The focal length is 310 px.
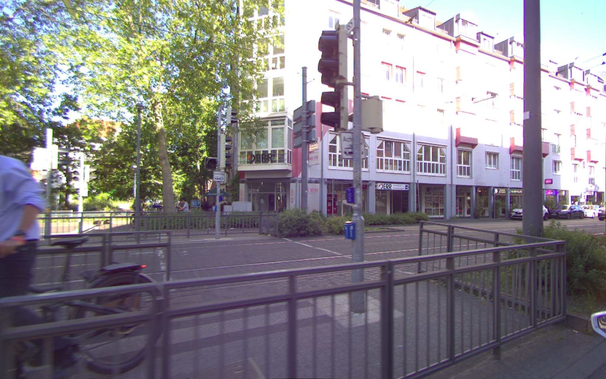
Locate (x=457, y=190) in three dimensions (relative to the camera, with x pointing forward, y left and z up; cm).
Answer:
(3217, -1572, 13)

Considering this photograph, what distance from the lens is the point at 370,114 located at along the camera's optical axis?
3.98m

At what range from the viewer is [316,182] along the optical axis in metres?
21.6

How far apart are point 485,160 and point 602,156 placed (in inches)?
1036

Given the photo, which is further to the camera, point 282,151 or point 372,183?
point 372,183

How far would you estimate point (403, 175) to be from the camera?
25.5m

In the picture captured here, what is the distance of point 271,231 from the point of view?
1224 centimetres

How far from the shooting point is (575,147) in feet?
126

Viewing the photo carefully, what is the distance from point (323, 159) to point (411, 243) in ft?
42.2

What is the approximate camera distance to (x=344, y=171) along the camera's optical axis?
22750mm

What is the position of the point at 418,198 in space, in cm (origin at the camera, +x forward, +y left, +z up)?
(3072, -1117, -64)

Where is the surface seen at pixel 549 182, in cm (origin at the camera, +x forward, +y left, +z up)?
(3633, -2862, 109)

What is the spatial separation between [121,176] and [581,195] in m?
52.1

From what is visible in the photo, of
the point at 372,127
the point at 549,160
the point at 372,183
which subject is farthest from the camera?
the point at 549,160

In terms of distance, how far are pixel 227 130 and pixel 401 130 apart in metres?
14.0

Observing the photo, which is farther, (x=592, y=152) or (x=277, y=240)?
(x=592, y=152)

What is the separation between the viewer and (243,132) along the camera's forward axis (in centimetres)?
1870

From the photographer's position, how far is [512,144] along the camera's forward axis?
1260 inches

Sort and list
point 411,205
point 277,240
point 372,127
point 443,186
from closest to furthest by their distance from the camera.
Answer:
point 372,127, point 277,240, point 411,205, point 443,186

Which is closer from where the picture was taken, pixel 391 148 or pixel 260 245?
pixel 260 245

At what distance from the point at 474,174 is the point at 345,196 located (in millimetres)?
12410

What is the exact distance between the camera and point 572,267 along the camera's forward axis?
4599mm

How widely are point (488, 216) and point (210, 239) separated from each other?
28.9 meters
